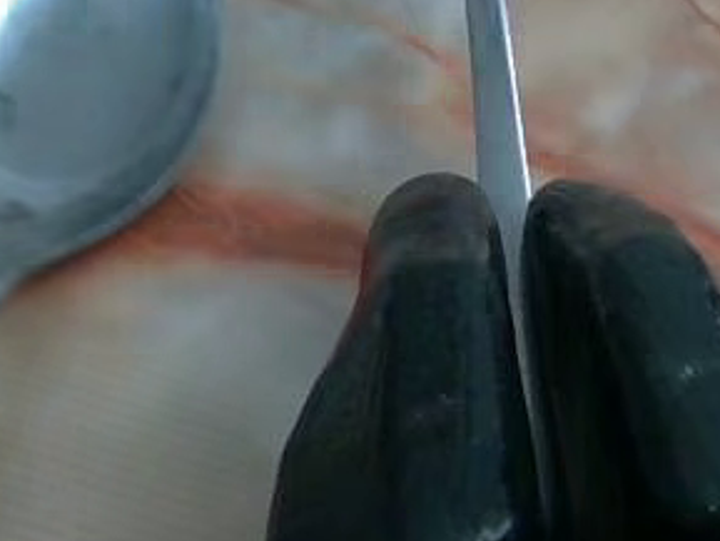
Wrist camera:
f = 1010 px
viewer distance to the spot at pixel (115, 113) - 13.1 cm
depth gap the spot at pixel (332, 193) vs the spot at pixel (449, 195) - 3.5 cm
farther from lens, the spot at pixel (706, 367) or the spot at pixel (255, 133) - The spot at pixel (255, 133)
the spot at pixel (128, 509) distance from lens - 11.0 cm
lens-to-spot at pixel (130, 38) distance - 13.5 cm
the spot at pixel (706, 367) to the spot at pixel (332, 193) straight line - 7.6 cm
